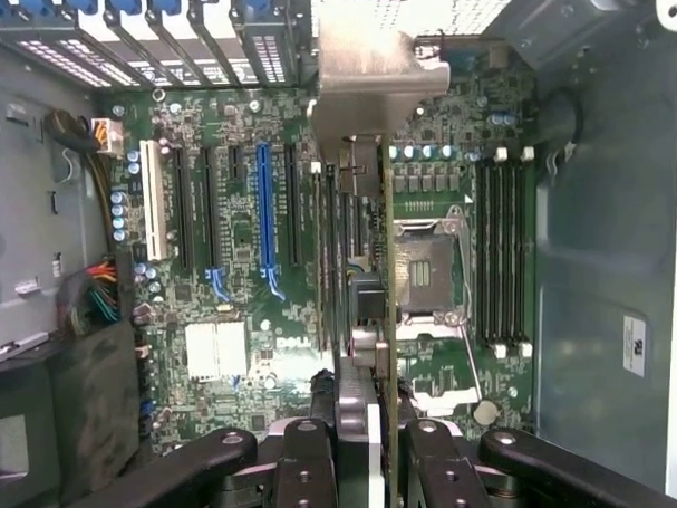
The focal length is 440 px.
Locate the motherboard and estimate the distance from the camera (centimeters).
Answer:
(232, 318), 33.3 centimeters

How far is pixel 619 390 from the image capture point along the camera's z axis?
0.243 metres

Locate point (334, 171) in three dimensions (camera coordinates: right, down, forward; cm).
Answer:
(-0.3, -6.1, 32.4)

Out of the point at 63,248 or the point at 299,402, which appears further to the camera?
the point at 299,402

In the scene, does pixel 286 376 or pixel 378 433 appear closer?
pixel 378 433

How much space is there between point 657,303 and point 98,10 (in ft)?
1.003

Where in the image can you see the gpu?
(363, 250)

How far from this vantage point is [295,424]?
10.7 cm

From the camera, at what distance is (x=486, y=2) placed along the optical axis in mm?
241

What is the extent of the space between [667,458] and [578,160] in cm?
17.5

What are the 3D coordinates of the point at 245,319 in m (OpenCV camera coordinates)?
(-0.071, 0.050, 0.334)

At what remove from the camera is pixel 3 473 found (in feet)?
0.684

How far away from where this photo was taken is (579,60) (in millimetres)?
258

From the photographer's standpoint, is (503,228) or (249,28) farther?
(503,228)

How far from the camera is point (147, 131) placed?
32.1cm

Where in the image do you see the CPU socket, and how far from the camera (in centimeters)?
(428, 274), 33.6 centimeters

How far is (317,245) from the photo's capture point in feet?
1.085

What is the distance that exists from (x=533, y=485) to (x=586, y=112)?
25.1 cm

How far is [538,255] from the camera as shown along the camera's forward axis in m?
0.337

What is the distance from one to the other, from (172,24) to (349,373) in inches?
7.52
